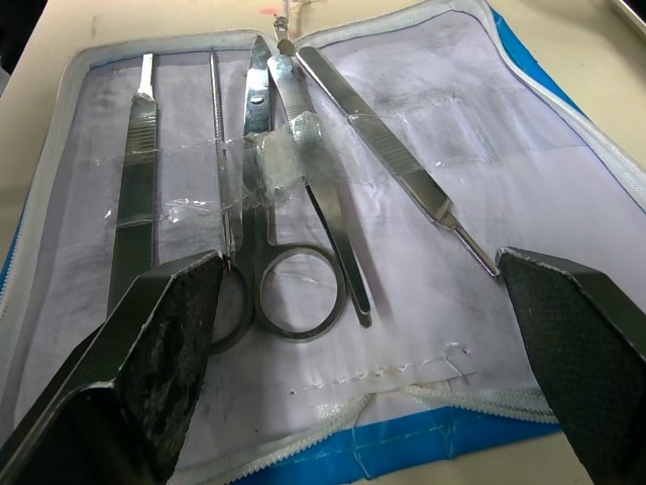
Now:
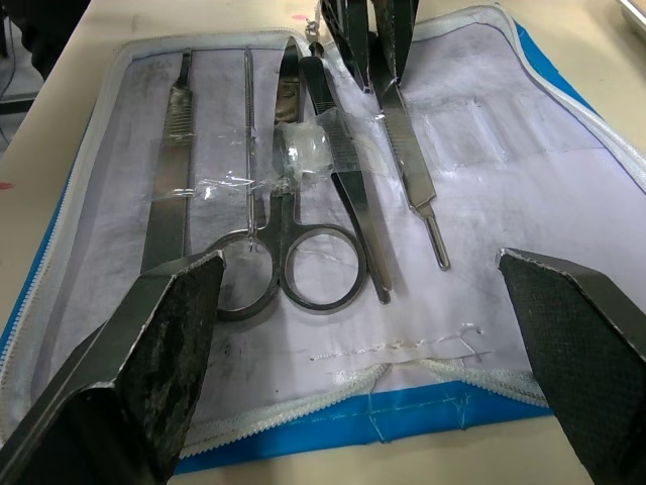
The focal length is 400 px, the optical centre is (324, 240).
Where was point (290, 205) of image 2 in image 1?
[263, 224]
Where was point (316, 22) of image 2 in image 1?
[285, 17]
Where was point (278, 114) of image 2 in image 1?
[247, 123]
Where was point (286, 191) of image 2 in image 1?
[258, 209]
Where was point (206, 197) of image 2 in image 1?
[175, 219]
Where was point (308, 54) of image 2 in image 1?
[277, 53]
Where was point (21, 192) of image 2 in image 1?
out of view
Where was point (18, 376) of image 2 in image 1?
out of view
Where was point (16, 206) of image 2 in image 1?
out of view
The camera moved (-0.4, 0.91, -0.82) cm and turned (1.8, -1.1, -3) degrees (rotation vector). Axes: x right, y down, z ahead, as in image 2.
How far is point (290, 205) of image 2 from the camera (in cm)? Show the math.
Same point in image 1: (263, 224)
Lens distortion: small
With the camera's turn undone = (263, 224) rotated by (-1.8, 1.1, 3) degrees = (271, 234)
Parallax in y = 234 - 205 = 29 px
Pixels from centre = 234 - 240 = -6 px
Depth = (focal length * move down - pixels from centre * move ahead) / parallax = (400 * 0.91 - (-6) * (-0.82)) / 29 = (364 - 4.92) / 29 = 359.08 / 29 = 12.4 cm
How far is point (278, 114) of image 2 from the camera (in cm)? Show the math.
Same point in image 1: (247, 123)
Lens distortion: small
With the camera's turn undone = (247, 123) rotated by (-1.8, 1.1, 3) degrees = (261, 133)
Parallax in y = 133 - 114 = 19 px
Pixels from centre = 133 - 240 = -107 px
Depth = (focal length * move down - pixels from centre * move ahead) / parallax = (400 * 0.91 - (-107) * (-0.82)) / 19 = (364 - 87.74) / 19 = 276.26 / 19 = 14.5 cm
